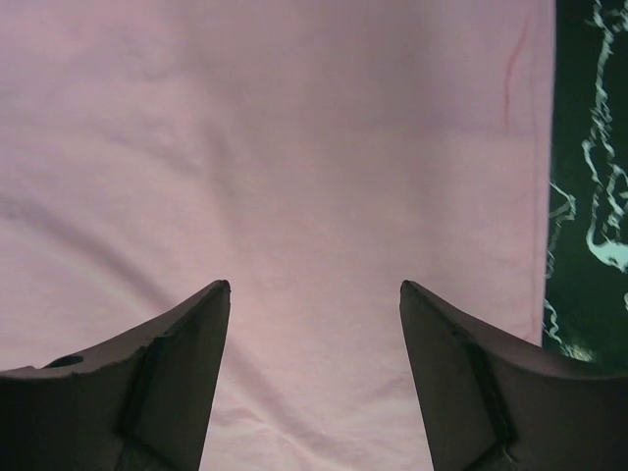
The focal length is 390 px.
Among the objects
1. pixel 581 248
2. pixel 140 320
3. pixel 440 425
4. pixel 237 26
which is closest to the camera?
pixel 440 425

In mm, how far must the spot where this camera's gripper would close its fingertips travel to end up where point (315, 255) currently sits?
88

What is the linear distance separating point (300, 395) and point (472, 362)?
219mm

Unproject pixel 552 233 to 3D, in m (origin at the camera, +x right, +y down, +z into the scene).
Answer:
(0.133, -0.004, 0.216)

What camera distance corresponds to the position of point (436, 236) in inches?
8.82

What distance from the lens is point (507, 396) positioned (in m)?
0.066

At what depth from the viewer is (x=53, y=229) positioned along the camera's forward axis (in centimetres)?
24.8

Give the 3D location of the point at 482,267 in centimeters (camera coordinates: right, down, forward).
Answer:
(9.8, 1.6, 22.8)

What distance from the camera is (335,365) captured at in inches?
10.40

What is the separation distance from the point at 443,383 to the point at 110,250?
0.747 ft

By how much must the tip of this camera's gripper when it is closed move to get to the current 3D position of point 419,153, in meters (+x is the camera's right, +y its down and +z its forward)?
(0.057, -0.066, 0.059)

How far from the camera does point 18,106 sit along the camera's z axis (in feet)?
0.724

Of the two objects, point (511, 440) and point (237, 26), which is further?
point (237, 26)

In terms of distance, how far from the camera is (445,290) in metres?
0.236

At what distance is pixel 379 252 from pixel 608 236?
128 mm

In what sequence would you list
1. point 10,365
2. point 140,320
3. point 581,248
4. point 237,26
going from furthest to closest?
point 10,365
point 140,320
point 581,248
point 237,26

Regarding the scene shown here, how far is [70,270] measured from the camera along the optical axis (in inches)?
10.20

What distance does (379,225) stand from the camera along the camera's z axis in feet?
0.739

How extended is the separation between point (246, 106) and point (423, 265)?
0.137 m

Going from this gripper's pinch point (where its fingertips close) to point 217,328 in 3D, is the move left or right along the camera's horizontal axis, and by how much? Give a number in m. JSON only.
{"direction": "left", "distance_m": 0.032}

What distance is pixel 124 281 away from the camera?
258 millimetres

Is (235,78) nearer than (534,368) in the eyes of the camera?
No

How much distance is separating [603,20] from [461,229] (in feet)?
0.385

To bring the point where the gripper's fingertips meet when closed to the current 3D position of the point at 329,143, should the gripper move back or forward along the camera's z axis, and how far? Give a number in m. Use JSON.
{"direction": "forward", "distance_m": 0.062}

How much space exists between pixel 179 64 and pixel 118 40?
0.034 m

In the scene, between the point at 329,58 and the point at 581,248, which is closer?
the point at 329,58

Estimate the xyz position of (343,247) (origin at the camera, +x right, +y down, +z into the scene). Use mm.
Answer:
(16, 5, 233)
